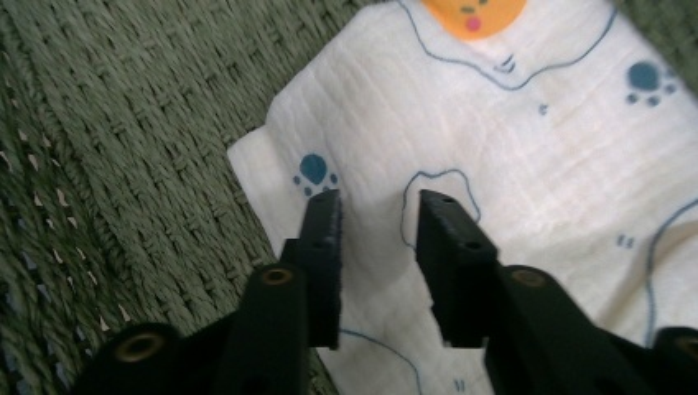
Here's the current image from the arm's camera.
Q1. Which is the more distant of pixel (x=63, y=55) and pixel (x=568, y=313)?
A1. Pixel (x=63, y=55)

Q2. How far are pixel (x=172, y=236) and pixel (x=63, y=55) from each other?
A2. 3.5 inches

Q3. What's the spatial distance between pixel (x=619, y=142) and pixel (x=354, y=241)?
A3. 3.7 inches

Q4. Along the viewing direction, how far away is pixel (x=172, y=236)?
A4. 5.6 inches

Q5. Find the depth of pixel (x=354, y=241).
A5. 4.3 inches

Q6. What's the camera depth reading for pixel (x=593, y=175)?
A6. 4.0 inches

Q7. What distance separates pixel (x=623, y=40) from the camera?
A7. 4.7 inches

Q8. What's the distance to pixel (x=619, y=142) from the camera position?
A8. 4.6 inches

